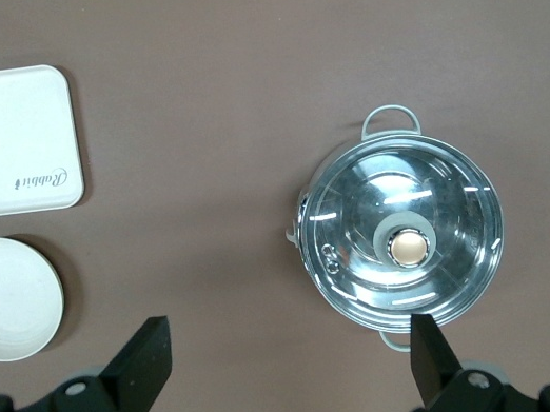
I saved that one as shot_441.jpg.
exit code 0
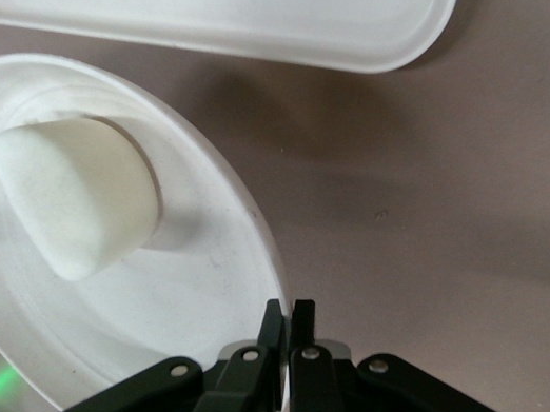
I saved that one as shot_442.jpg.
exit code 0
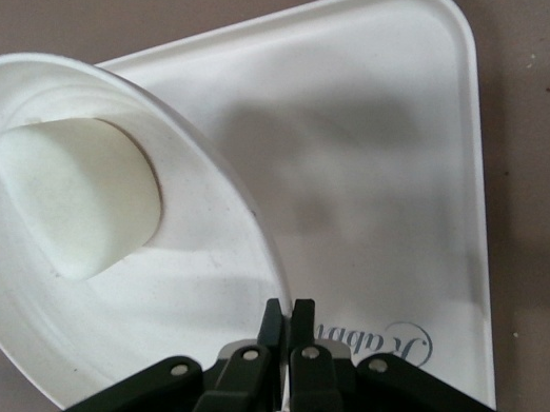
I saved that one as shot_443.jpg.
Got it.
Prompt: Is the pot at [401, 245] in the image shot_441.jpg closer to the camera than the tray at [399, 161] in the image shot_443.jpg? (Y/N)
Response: N.

